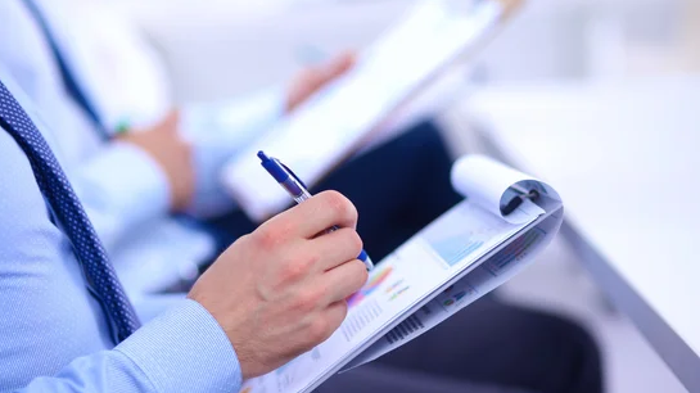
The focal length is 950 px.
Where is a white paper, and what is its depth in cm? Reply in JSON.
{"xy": [392, 306], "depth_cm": 54.5}
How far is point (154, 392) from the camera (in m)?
0.516
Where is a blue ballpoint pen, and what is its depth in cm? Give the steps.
Position in the image: (298, 190)
Opposite edges: (258, 152), (373, 269)
Apparent size = √((373 - 258)² + (269 - 152)²) = 164 px
Actual size ≈ 9.3 cm
Distance from the camera = focal length · actual size / apparent size = 950 · 9.3 / 164 = 53.9 cm
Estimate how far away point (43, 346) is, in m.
0.528
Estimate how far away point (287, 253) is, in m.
0.526
